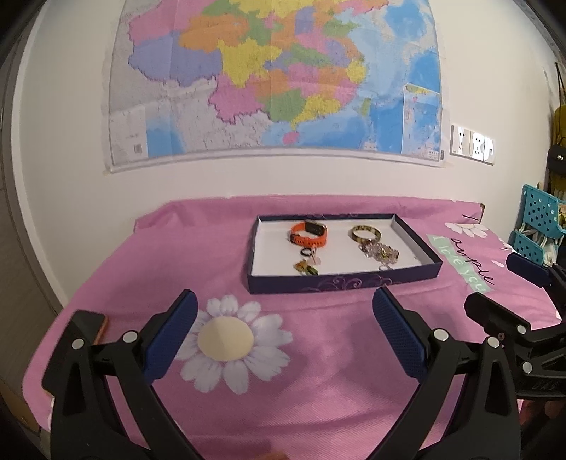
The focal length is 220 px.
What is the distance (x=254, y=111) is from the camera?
429 mm

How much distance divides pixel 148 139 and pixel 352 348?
0.595m

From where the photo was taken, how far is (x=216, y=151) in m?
0.466

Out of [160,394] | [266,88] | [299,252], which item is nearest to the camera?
[160,394]

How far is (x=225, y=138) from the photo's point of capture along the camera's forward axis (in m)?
0.454

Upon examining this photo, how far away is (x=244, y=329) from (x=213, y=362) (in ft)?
0.185

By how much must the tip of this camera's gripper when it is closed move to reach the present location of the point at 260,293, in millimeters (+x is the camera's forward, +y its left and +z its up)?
(151, 32, -52)

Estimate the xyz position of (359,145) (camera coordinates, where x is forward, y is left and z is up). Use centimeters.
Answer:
(46.8, -17.6, 19.5)

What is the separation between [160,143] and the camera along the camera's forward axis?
447mm

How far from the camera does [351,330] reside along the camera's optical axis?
0.224m

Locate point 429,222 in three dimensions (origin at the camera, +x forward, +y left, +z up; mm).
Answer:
(469, -371, 16)

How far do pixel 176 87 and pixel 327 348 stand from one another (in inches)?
22.85

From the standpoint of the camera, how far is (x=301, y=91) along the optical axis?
1.344 feet

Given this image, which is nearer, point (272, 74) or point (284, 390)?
point (284, 390)

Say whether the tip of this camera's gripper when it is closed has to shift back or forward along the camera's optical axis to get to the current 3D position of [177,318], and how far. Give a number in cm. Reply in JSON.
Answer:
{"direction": "back", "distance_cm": 4.9}

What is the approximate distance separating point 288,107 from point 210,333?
0.448m

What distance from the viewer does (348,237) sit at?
41.3 centimetres

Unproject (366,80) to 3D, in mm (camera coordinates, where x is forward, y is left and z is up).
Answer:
(395, -190, 342)

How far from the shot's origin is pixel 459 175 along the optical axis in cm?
49.6

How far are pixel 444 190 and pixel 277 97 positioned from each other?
0.531 metres

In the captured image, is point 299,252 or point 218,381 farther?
point 299,252

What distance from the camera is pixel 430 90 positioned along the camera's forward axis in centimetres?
39.3

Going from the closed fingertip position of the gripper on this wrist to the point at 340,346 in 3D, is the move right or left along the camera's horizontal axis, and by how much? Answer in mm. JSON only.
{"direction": "right", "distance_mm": 60}

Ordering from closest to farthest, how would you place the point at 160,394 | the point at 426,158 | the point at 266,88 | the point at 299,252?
the point at 160,394 < the point at 299,252 < the point at 266,88 < the point at 426,158

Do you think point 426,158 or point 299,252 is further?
point 426,158

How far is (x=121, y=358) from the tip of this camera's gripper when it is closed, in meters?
0.100

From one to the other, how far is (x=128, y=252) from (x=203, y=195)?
0.753 ft
